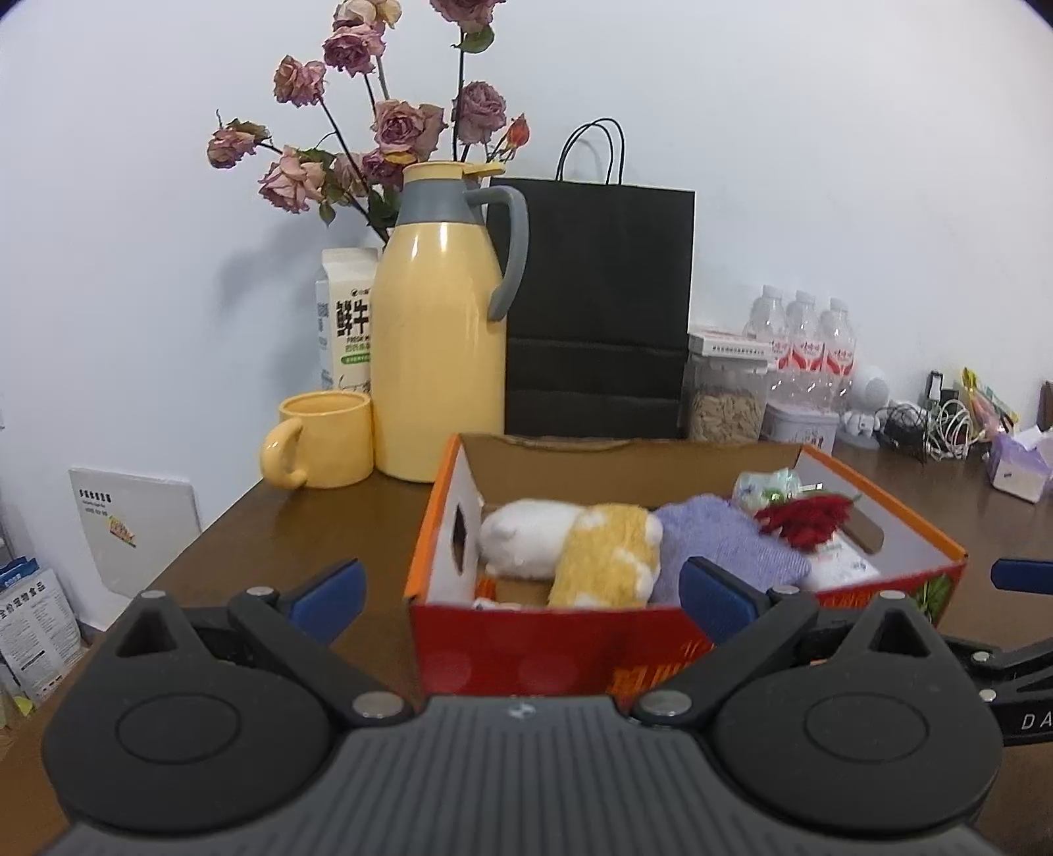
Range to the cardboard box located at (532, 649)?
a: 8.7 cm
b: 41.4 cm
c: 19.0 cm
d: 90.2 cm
c: 19.0 cm
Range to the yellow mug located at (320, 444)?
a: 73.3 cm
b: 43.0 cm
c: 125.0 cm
b: 43.0 cm
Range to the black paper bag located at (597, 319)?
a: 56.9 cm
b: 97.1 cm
a: 56.9 cm
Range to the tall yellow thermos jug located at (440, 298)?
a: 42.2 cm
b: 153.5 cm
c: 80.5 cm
a: 42.2 cm
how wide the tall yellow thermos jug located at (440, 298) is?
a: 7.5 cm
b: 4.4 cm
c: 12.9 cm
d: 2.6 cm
c: 12.9 cm
